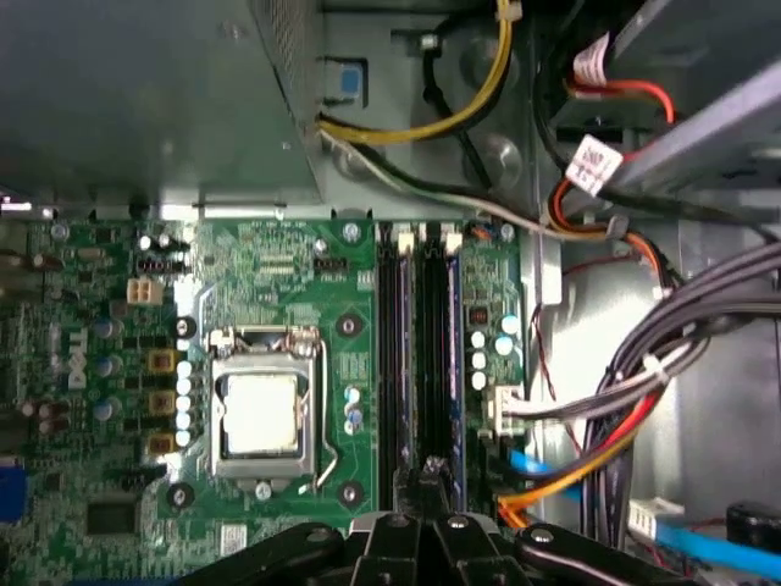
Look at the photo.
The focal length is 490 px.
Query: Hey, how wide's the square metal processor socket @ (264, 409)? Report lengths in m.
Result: I'd estimate 0.032m.
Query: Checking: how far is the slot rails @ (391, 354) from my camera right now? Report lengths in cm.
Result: Depth: 21.8cm.
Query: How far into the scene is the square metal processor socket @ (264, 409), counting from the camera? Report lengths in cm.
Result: Maybe 21.2cm.
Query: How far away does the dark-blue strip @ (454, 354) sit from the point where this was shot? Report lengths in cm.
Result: That's 20.4cm.
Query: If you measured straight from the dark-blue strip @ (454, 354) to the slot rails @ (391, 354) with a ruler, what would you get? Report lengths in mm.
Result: ~30mm
